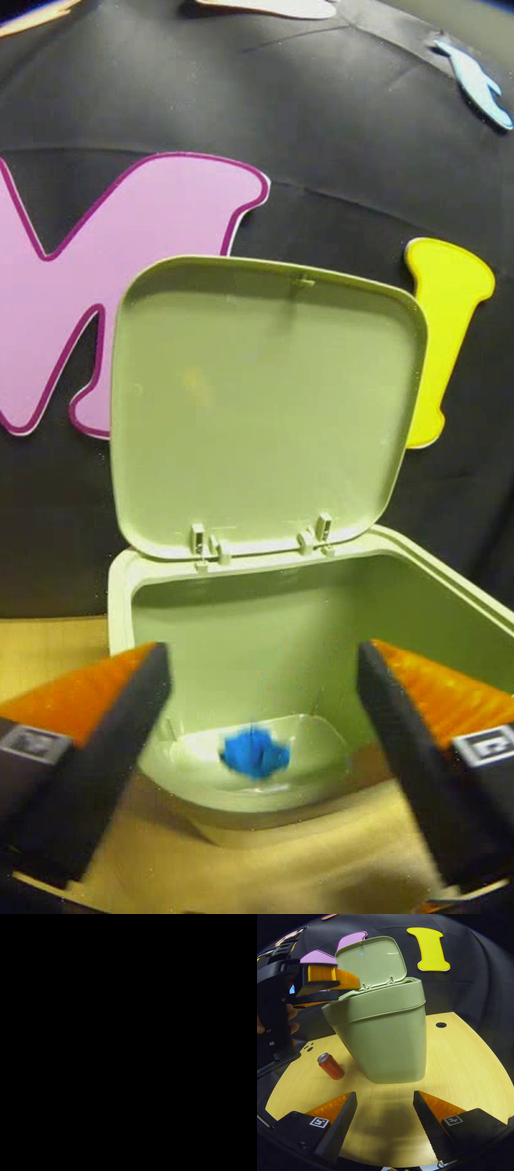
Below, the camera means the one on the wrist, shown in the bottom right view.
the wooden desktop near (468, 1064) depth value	282 mm
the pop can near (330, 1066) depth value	353 mm
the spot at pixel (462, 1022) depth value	457 mm
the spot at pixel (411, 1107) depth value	239 mm
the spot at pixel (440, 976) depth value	396 mm
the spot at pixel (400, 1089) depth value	295 mm
